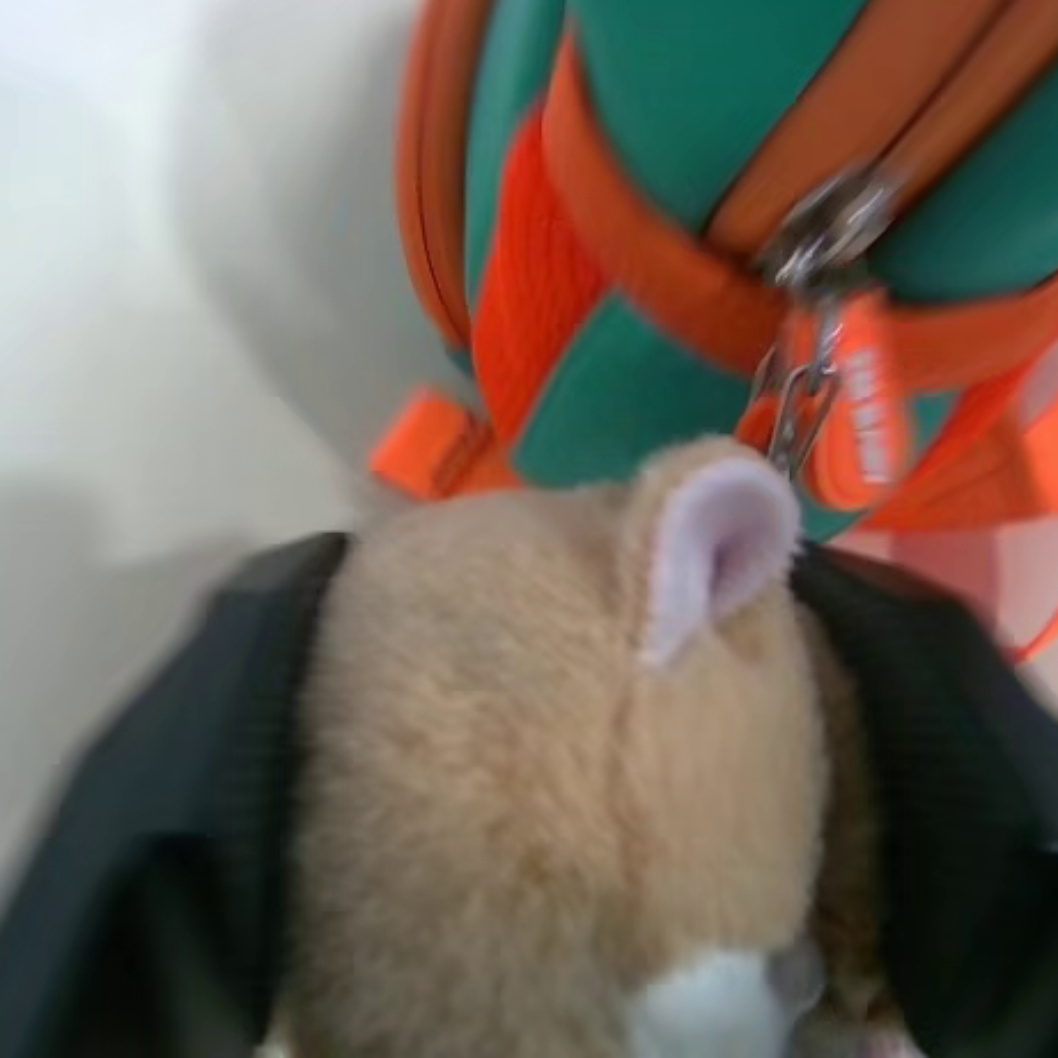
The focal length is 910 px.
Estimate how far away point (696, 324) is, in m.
0.095
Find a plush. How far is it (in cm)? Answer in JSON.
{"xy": [584, 838], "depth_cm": 6.3}
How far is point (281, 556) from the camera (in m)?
0.088
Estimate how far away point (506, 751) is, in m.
0.066
